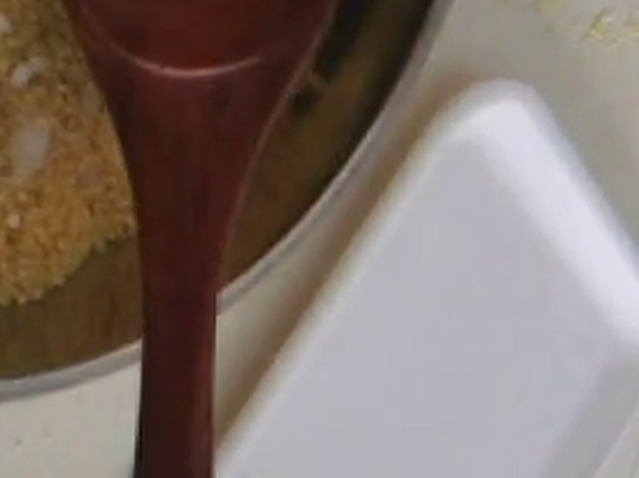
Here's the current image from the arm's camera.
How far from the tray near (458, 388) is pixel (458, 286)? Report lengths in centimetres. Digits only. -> 3.8
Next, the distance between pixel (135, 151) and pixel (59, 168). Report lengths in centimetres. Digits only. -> 5.2
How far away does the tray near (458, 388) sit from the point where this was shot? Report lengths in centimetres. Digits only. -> 35.6
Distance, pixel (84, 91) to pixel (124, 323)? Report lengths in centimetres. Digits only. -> 3.3
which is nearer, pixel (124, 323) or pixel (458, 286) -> pixel (124, 323)
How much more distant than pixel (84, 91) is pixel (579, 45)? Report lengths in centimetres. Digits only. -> 17.8
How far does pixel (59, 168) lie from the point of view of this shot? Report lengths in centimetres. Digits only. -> 15.7
